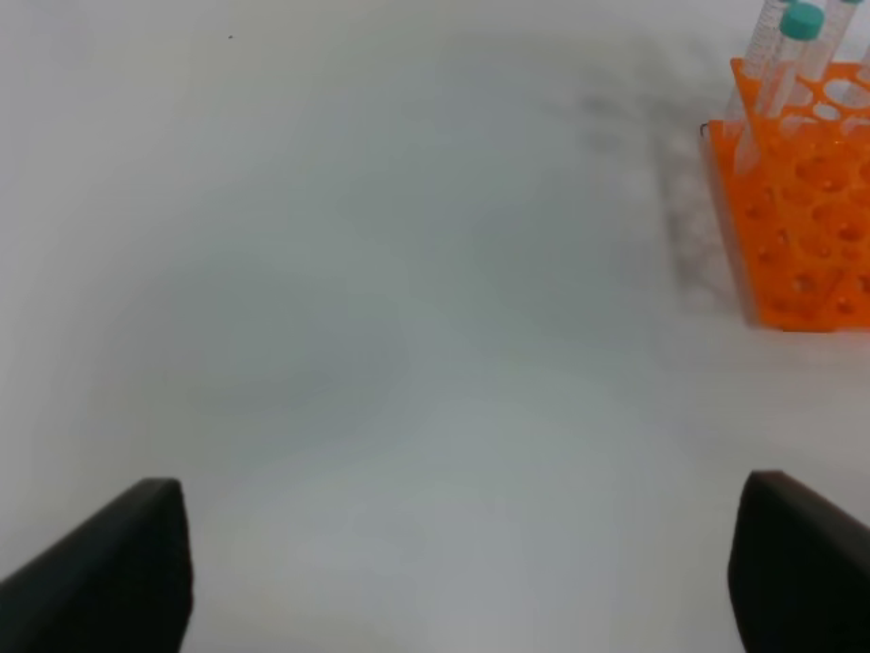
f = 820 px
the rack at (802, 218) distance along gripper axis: 346 millimetres
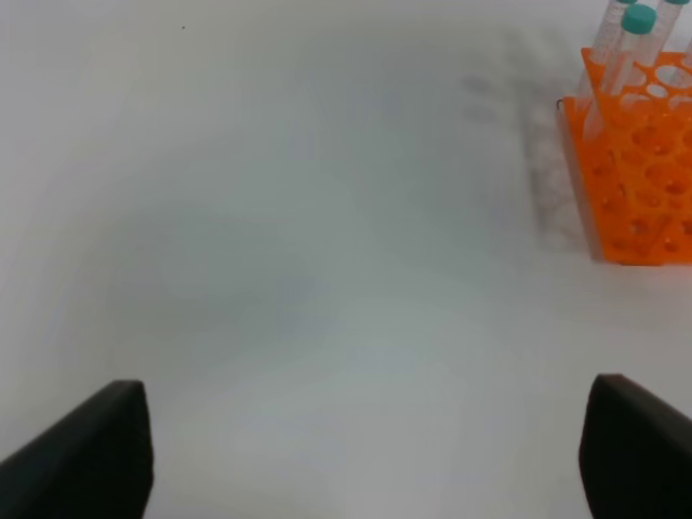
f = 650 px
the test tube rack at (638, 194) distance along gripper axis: 337 millimetres
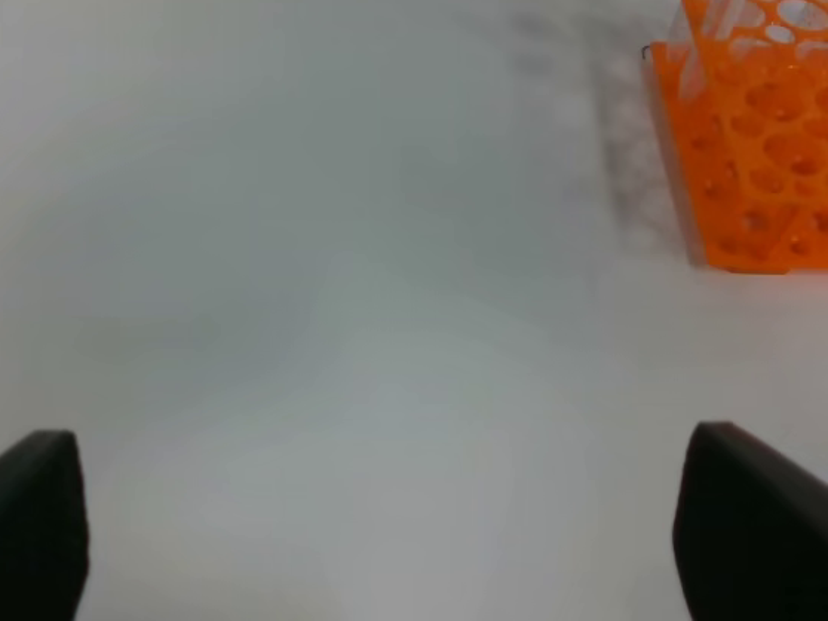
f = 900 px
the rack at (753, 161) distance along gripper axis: 340 millimetres
